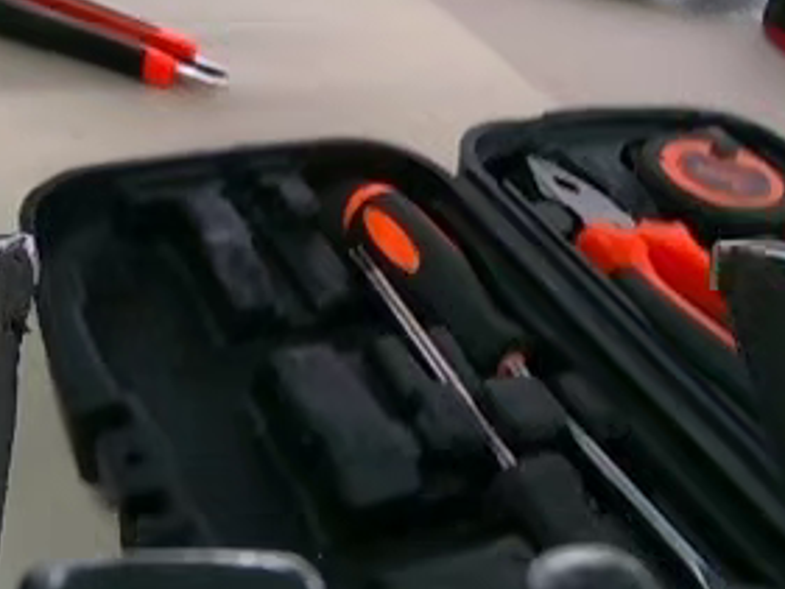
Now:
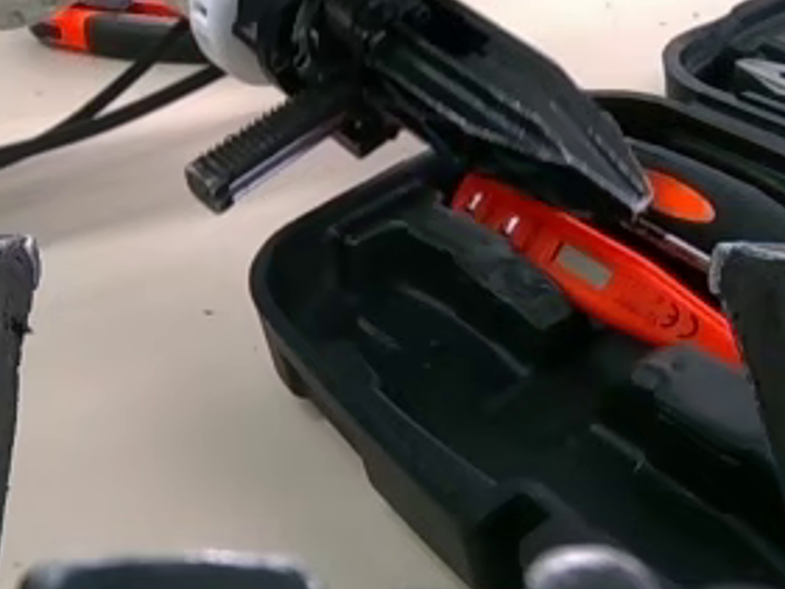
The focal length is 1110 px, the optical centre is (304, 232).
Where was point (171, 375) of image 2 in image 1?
out of view
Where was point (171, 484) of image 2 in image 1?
out of view
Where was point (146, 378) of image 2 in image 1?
out of view
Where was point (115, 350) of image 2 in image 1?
out of view
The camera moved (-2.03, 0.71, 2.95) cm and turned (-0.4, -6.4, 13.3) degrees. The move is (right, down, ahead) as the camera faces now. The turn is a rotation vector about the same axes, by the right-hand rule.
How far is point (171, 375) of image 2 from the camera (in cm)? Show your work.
In image 1: out of view, so can't triangulate
Depth by eye ≈ 28.2 cm
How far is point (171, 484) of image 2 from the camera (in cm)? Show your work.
In image 1: out of view, so can't triangulate
Depth by eye ≈ 25.3 cm
